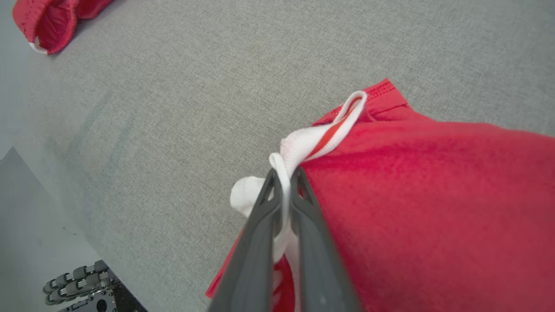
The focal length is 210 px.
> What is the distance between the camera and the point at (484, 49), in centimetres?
16.5 centimetres
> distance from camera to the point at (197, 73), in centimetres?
20.8 centimetres
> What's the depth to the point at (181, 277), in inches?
7.0 inches
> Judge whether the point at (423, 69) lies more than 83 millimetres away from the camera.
yes
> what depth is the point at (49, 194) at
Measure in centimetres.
23.8 centimetres
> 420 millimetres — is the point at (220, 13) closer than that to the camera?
yes
